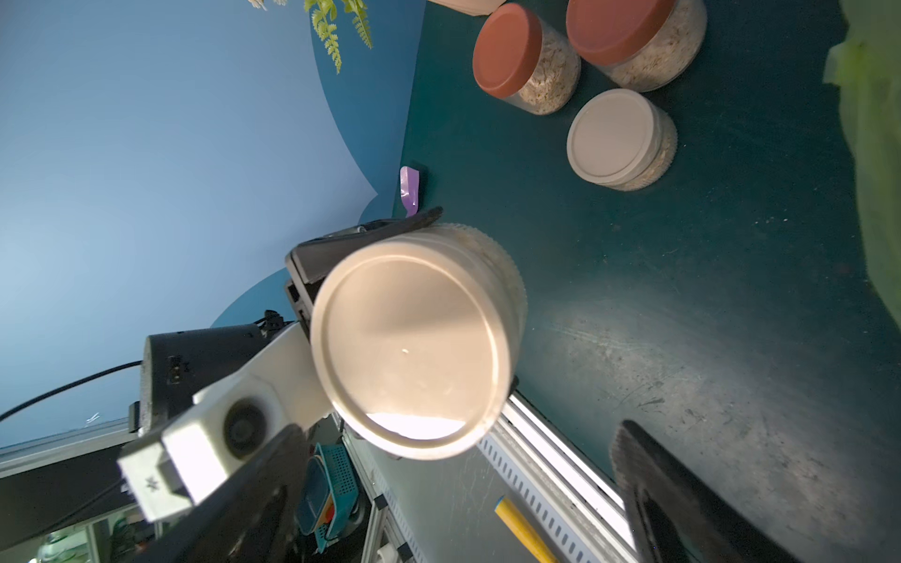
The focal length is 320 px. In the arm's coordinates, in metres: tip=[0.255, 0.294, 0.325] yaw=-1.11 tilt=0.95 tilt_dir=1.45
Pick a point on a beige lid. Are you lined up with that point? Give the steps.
Beige lid: pixel (407, 350)
Spot straight below the gripper: (492, 424)
Gap right in the image ~ -0.028 m
Gap up in the image ~ 0.020 m
Image right, in the arm's axes = (cos(yaw), sin(yaw)) = (cos(-1.11), sin(-1.11)) = (0.445, -0.896)
Image up, in the arm's axes = (-sin(yaw), cos(yaw)) = (0.896, 0.445)
Move = gap right * image right + gap up * image up = -0.028 * (0.445, -0.896) + 0.020 * (0.896, 0.445) = (0.005, 0.034) m
Goal = tip + move = (0.255, 0.294) + (0.005, 0.034) = (0.260, 0.328) m
Length of the move = sqrt(0.005**2 + 0.034**2) = 0.034 m
Lined up (within 0.02 m)? 0.034 >= 0.02, so no
